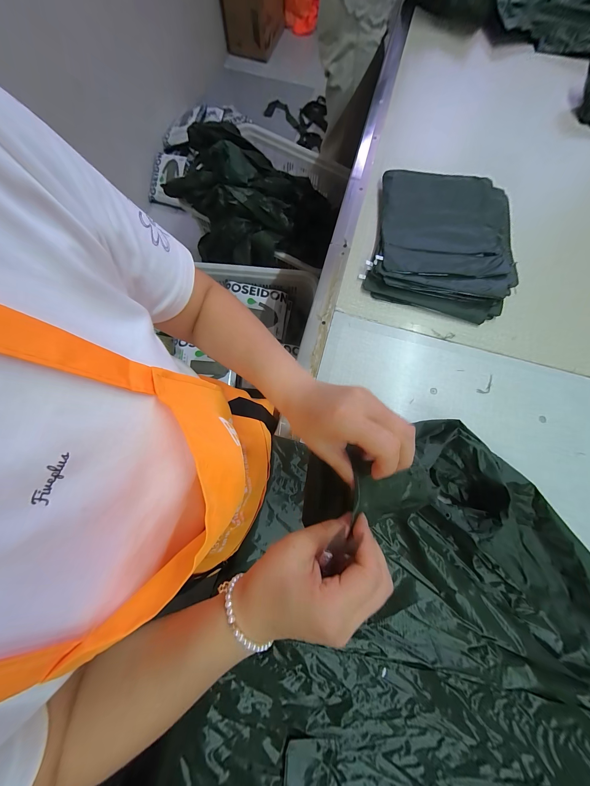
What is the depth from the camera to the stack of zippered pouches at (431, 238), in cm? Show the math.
Edges: (363, 282), (518, 281)
Real size parallel to the image plane ≈ 36.0 cm
Size in pixels = √((518 - 363)² + (282 - 281)²) = 155 px
Focal length ≈ 250 px
Distance from the camera = focal length × real size / size in pixels = 250 × 36.0 / 155 = 58.1 cm
